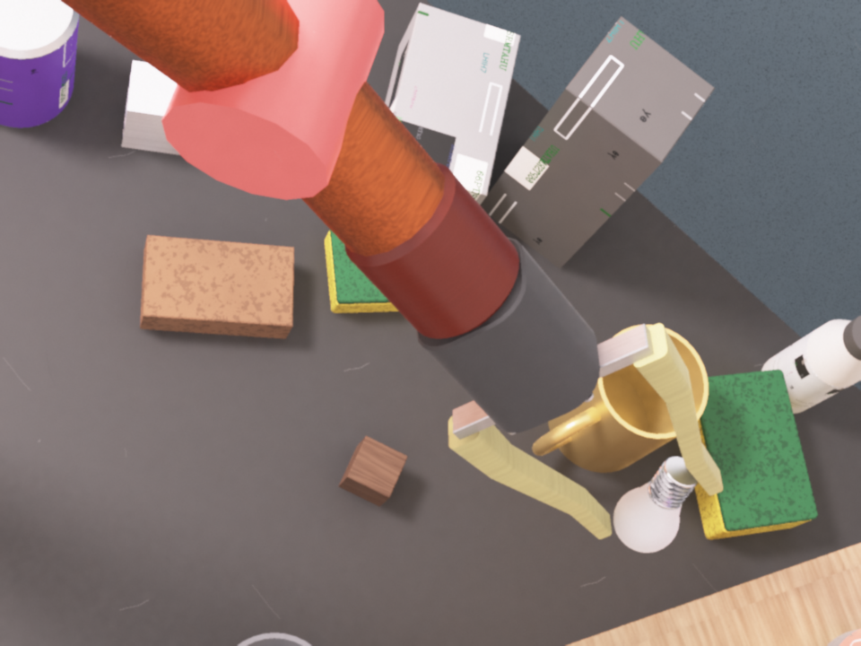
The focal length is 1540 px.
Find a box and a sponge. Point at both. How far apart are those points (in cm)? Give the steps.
Box: pixel (454, 91), depth ≈ 107.2 cm
Sponge: pixel (753, 457), depth ≈ 107.3 cm
Gap across the image ≈ 33.0 cm
Depth gap = 107.3 - 107.2 = 0.1 cm
Distance = √(gap across the image² + depth gap²) = √(33.0² + 0.1²) = 33.0 cm
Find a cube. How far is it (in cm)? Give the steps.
Position in the image: (373, 471)
Opposite edges: (360, 497), (385, 446)
Span in pixels = √((385 - 360)² + (497 - 446)²) = 57 px
Physical span ≈ 3.9 cm
Depth = focal length · physical span / span in pixels = 1540 · 3.9 / 57 = 105.4 cm
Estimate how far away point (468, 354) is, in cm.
57.5
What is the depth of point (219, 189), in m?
1.08
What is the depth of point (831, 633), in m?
0.72
